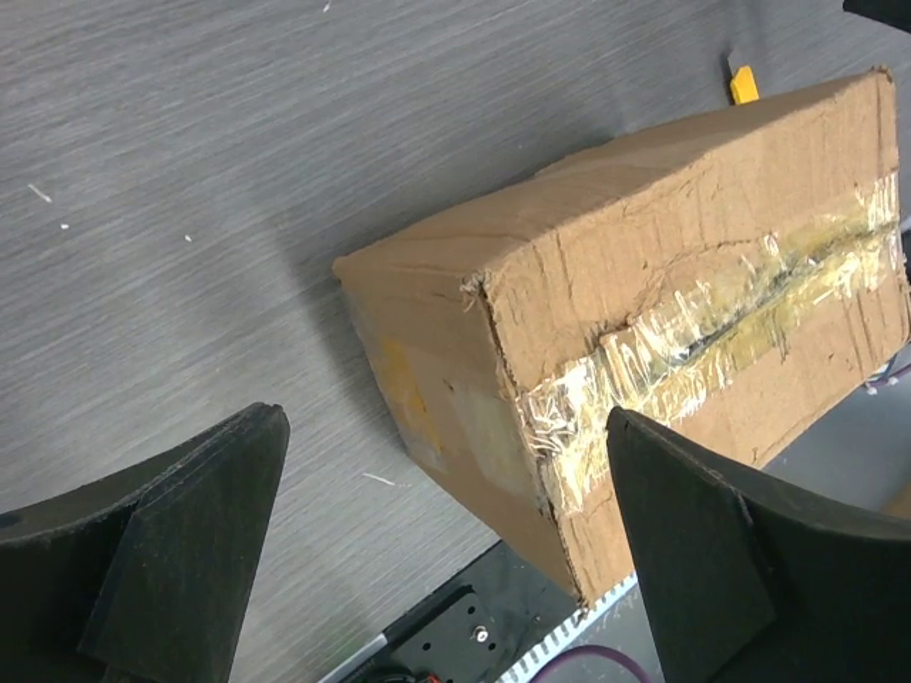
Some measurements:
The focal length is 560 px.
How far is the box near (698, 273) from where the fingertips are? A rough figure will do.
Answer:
0.14 meters
